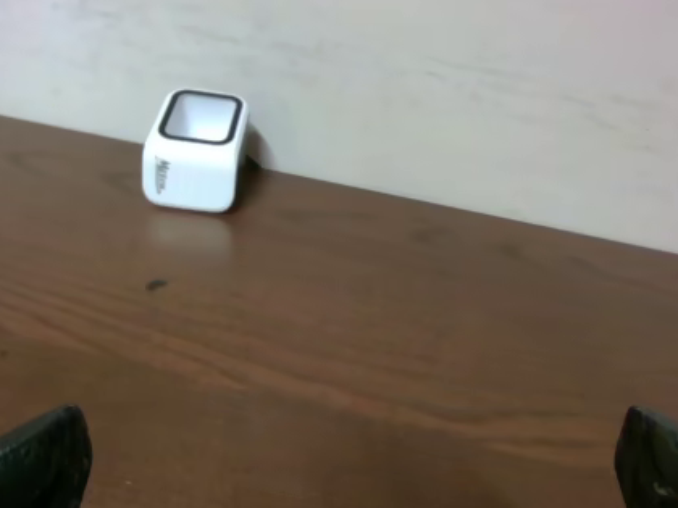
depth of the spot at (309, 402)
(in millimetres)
321 mm.

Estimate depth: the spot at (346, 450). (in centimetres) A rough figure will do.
29 cm.

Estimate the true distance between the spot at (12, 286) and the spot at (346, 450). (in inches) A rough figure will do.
11 in.

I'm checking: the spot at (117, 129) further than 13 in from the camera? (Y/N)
Y.

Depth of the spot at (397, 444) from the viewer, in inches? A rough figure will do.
12 in.

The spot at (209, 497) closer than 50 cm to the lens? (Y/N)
Y.

